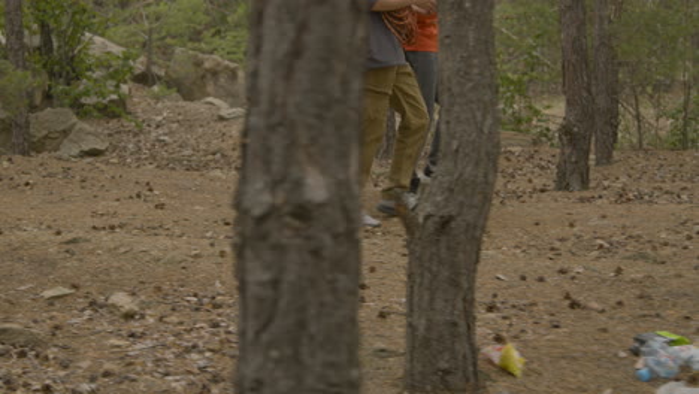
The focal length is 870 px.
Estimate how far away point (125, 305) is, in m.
4.95
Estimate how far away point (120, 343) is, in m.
4.43
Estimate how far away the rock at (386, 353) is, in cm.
414.5
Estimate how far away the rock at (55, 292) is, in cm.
518.0
